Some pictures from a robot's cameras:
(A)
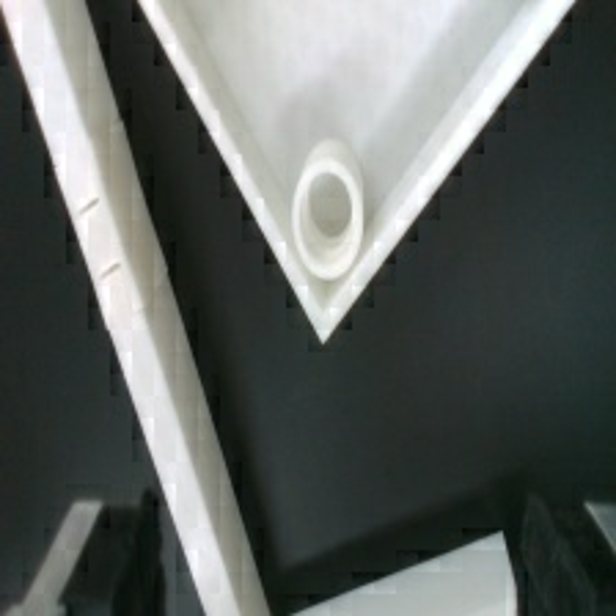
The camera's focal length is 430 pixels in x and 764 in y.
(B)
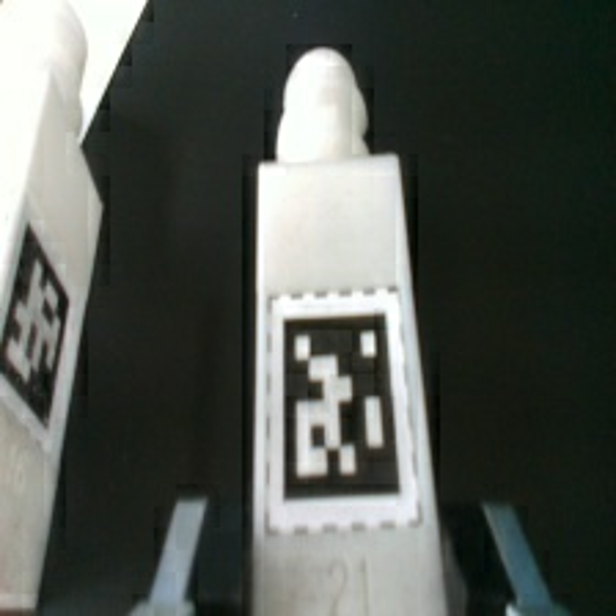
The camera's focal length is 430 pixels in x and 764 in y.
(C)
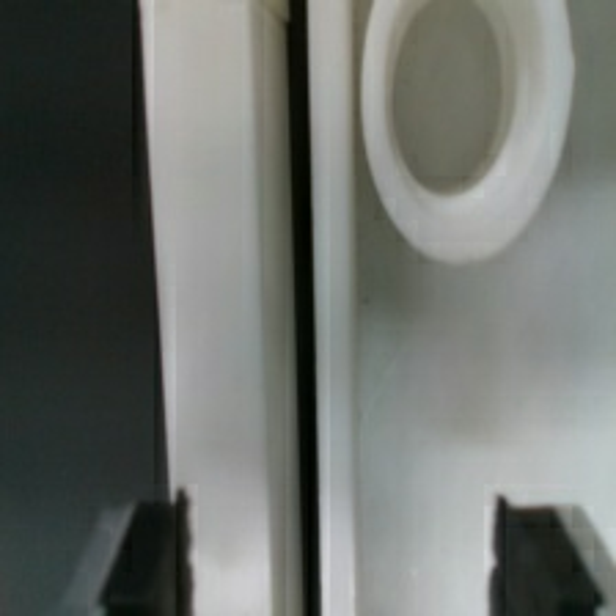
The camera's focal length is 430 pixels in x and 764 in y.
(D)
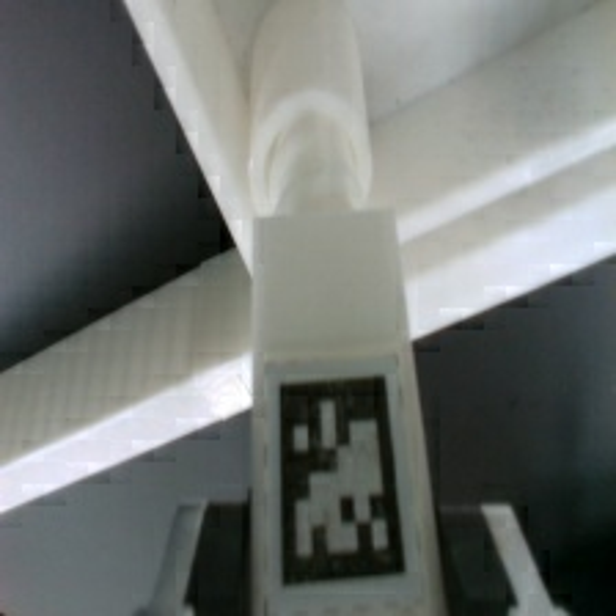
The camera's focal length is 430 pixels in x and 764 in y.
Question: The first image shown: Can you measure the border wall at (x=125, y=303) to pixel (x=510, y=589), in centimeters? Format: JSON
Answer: {"result_cm": 22.1}

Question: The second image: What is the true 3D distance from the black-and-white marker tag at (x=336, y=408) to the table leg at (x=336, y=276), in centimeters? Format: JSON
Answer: {"result_cm": 1.6}

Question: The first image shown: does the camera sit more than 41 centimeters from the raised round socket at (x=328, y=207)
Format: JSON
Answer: {"result": false}

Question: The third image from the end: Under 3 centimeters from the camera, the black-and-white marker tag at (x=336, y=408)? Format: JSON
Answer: {"result": false}

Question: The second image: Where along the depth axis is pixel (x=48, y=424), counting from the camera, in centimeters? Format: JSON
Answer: {"result_cm": 9.4}

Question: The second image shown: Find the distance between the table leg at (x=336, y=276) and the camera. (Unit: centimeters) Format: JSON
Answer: {"result_cm": 8.5}

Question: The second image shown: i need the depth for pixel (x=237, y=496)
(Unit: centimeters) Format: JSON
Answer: {"result_cm": 9.9}

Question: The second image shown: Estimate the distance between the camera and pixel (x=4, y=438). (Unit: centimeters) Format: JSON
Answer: {"result_cm": 8.0}

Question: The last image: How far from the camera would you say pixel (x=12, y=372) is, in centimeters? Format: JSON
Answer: {"result_cm": 20.7}

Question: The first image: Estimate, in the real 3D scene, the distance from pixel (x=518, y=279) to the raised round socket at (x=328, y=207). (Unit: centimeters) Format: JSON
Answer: {"result_cm": 9.9}

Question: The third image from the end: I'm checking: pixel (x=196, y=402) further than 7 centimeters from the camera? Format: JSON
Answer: {"result": true}

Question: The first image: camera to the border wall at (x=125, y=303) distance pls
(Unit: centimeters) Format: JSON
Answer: {"result_cm": 21.9}

